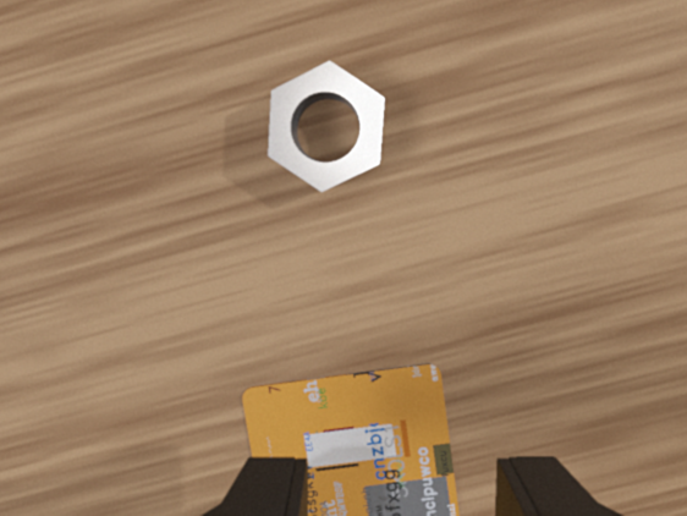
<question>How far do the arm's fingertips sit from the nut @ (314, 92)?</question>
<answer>8.8 cm</answer>
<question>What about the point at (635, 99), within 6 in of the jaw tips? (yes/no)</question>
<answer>Yes</answer>
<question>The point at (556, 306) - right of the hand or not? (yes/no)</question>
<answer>Yes</answer>
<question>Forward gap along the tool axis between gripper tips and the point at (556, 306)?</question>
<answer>3.4 cm</answer>
